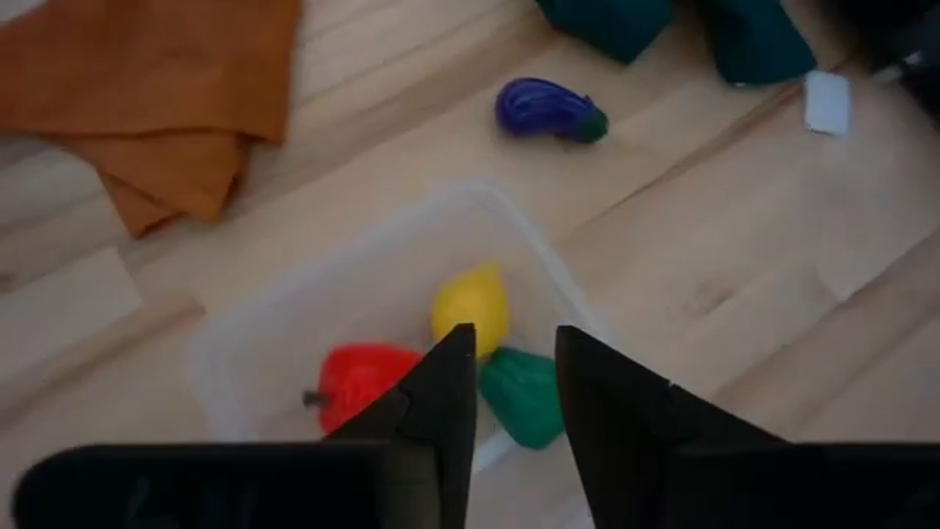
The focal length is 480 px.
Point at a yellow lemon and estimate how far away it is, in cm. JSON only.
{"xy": [472, 301], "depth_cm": 24.9}
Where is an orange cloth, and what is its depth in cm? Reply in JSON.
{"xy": [144, 81], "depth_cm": 27.1}
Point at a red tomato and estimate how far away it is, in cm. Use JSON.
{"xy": [363, 369], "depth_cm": 22.8}
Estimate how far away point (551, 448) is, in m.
0.278
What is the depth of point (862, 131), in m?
0.355
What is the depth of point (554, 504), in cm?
27.2
